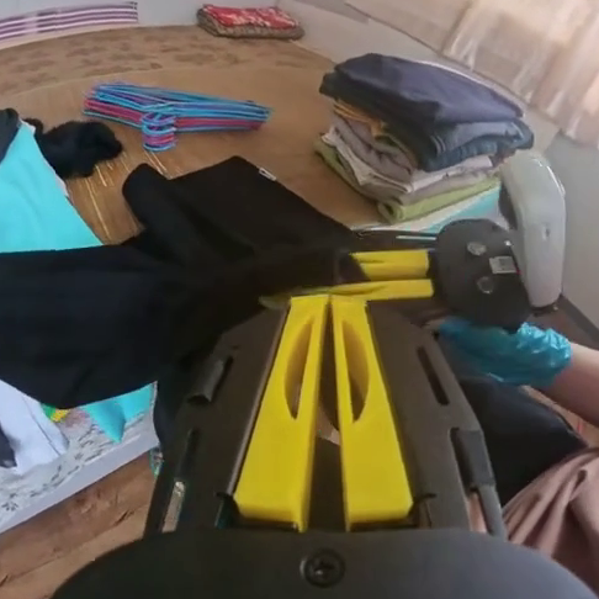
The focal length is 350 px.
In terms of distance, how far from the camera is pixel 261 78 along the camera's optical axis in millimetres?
1441

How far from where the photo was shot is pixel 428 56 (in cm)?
169.2

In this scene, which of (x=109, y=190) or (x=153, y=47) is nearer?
(x=109, y=190)

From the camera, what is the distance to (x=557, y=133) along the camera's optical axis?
4.653 ft

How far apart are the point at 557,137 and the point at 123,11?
286.4 cm

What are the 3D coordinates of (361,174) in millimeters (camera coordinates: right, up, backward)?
(160, 329, -868)

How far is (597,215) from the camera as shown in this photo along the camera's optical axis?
1434 mm

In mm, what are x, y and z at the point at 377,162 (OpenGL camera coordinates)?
(198, 356, -841)

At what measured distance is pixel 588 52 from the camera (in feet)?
3.496

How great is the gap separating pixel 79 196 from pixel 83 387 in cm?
47.6

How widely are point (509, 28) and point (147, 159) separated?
1.912m

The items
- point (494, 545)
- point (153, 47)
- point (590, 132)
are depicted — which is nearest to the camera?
point (494, 545)

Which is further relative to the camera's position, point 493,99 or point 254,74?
point 254,74

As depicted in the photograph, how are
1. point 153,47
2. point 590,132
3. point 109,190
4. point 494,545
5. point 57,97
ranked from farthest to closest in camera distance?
1. point 153,47
2. point 590,132
3. point 57,97
4. point 109,190
5. point 494,545

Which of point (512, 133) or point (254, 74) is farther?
point (254, 74)

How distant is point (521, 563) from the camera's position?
0.135 feet

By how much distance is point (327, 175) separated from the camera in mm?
928

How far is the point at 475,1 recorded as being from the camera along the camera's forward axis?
1.342 m

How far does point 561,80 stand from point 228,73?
1.646 meters

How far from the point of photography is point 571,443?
0.366 m

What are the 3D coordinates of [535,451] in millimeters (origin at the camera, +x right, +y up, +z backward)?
(303, -202, -361)

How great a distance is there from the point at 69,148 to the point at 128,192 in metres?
0.225

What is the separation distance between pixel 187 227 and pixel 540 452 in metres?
0.659
